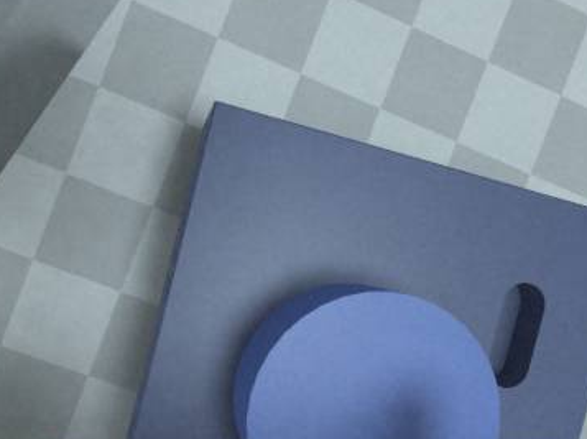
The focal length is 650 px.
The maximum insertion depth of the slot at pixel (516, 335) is 1.0 cm.
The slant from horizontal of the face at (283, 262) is 0°.
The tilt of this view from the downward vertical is 12°.
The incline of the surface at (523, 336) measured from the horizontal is 90°.
